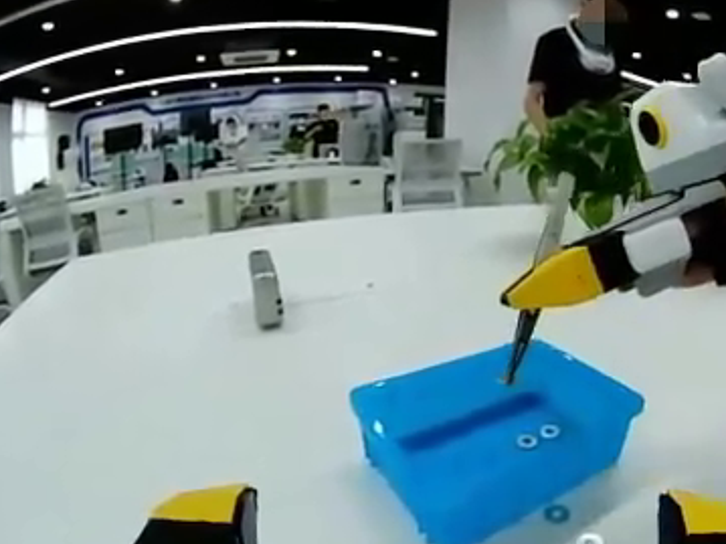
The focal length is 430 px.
The point at (223, 276) sits 72.2 centimeters from the camera.
Of the point at (373, 160) and the point at (607, 480), the one with the larger depth is the point at (373, 160).
The photo places the point at (676, 272) at a depth of 17.4 centimeters.
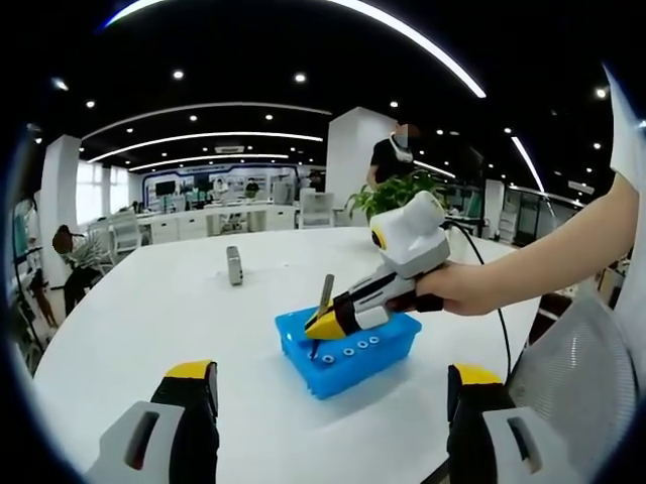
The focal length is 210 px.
The point at (311, 169) sits 481.1 centimeters from the camera.
Of the point at (321, 234) and the point at (441, 361), the one with the larger depth is the point at (321, 234).
The photo places the container at (304, 368) at a depth of 20.3 centimeters.
